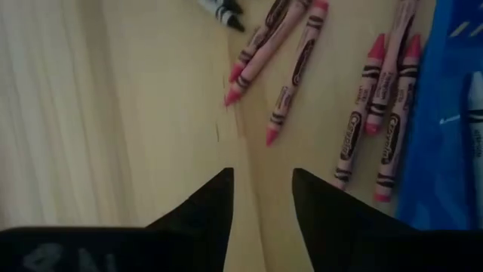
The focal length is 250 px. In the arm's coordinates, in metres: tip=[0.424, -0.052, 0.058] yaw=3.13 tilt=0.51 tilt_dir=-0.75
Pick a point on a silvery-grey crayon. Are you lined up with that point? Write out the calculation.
Silvery-grey crayon: pixel (223, 14)
Where the gripper would land: (292, 165)
Offset right in the picture: about -0.043 m
Offset up in the picture: about 0.102 m
Picture right, in the arm's axes = (cos(yaw), sin(yaw)) = (cos(3.13), sin(3.13)) = (-1.000, 0.012)
Picture up, in the arm's axes = (-sin(yaw), cos(yaw)) = (-0.012, -1.000)
Move = offset right * picture right + offset up * picture up = -0.043 * (-1.000, 0.012) + 0.102 * (-0.012, -1.000) = (0.042, -0.103) m
Target = tip + move = (0.424, -0.052) + (0.042, -0.103) = (0.466, -0.155) m
Length of the move = sqrt(0.042^2 + (-0.103)^2) = 0.111 m
Lined up (within 0.02 m)? 0.111 >= 0.02, so no
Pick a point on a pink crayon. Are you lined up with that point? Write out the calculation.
Pink crayon: pixel (408, 72)
Where the gripper would land: (292, 165)
Offset right in the picture: about 0.063 m
Offset up in the picture: about 0.053 m
Picture right, in the arm's axes = (cos(yaw), sin(yaw)) = (cos(3.13), sin(3.13)) = (-1.000, 0.012)
Picture up, in the arm's axes = (-sin(yaw), cos(yaw)) = (-0.012, -1.000)
Move = offset right * picture right + offset up * picture up = 0.063 * (-1.000, 0.012) + 0.053 * (-0.012, -1.000) = (-0.064, -0.052) m
Target = tip + move = (0.424, -0.052) + (-0.064, -0.052) = (0.360, -0.104) m
Length of the move = sqrt((-0.064)^2 + (-0.052)^2) = 0.082 m
Lined up (within 0.02 m)? 0.082 >= 0.02, so no
